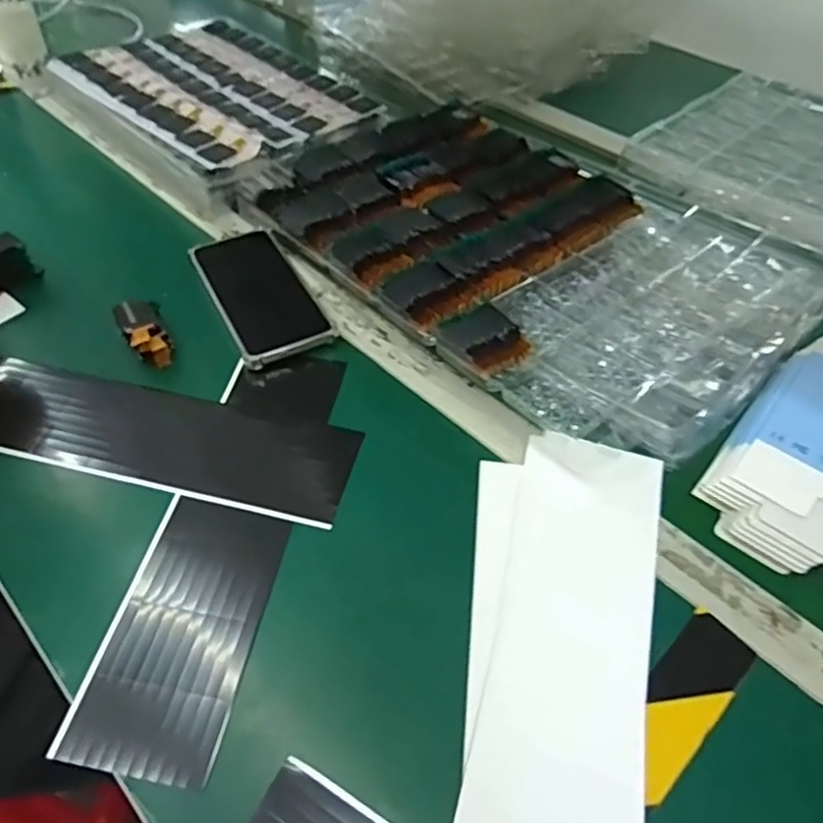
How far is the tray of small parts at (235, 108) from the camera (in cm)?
75.5
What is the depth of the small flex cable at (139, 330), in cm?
50.3
